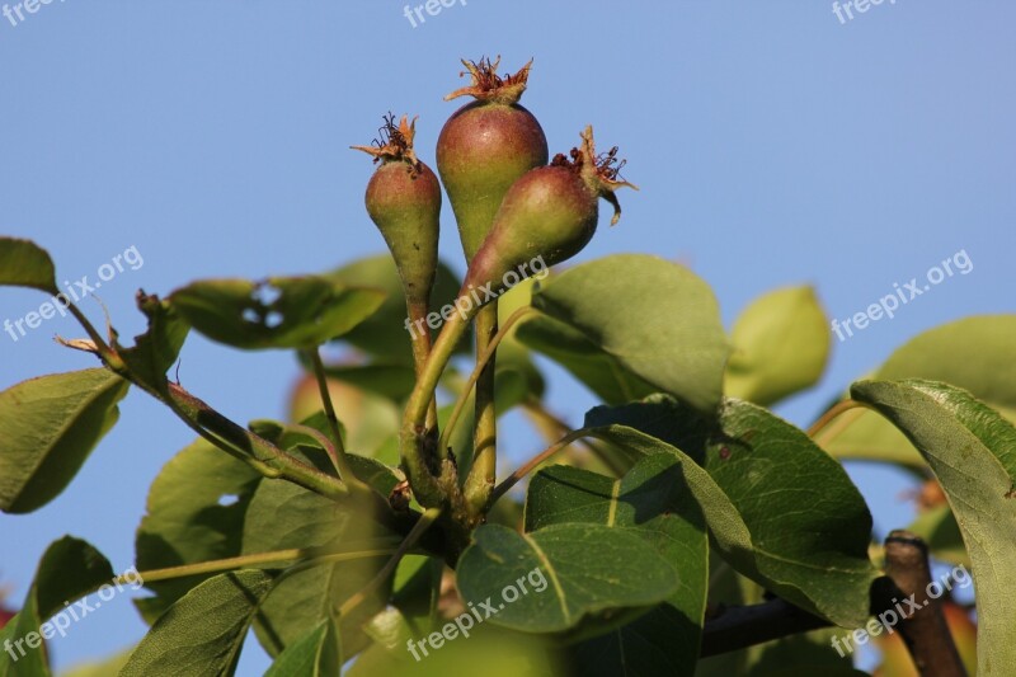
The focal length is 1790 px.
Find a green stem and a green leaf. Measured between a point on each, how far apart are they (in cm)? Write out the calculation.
Green stem: at (219, 426), depth ≈ 29.1 cm
Green leaf: at (761, 499), depth ≈ 31.8 cm
Gap in the image plane ≈ 9.3 cm
Depth gap = 31.8 - 29.1 = 2.7 cm
Distance = √(gap in the image plane² + depth gap²) = √(9.3² + 2.7²) = 9.7 cm
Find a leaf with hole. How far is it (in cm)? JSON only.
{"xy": [276, 311], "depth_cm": 26.2}
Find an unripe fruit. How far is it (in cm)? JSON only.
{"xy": [488, 147], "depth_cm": 29.8}
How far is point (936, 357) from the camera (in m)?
0.405
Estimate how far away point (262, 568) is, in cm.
31.8
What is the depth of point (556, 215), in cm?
28.4
